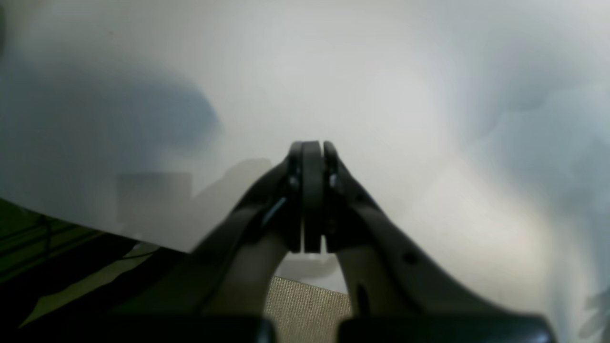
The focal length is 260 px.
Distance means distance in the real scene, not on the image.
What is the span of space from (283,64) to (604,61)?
8.62 inches

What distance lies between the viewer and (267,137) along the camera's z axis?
0.190 meters

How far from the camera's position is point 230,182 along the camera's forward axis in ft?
0.645

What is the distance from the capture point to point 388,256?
0.064m

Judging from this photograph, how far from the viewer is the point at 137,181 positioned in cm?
20.1

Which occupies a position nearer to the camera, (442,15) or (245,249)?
(245,249)

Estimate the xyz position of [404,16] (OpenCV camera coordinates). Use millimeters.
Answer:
(64, -107, 175)

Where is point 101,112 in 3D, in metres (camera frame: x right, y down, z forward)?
(-0.160, -0.048, 0.197)

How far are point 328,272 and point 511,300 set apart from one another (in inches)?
5.47

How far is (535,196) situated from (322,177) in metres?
0.178

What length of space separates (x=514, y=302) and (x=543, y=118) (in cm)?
13.6

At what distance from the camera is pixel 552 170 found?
180mm

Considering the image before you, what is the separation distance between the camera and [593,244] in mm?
184

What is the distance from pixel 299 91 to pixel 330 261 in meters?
0.129

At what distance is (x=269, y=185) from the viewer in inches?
3.66

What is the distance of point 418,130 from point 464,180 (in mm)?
49

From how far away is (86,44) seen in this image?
192 mm

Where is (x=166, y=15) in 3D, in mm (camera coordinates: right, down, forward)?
(-104, -115, 186)

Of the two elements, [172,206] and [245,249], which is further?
[172,206]

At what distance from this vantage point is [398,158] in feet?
0.610
